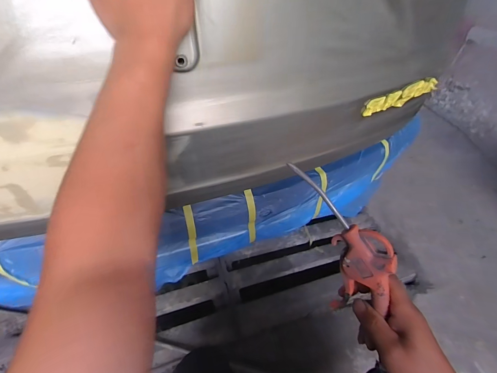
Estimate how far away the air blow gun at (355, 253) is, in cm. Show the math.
Endpoints: (290, 163), (335, 309)
Actual size: about 17.4 cm
Apparent size = sqrt((335 - 290)^2 + (309 - 163)^2) = 153 px
Focal length: about 280 px
Depth = focal length * actual size / apparent size = 280 * 17.4 / 153 = 31.8 cm
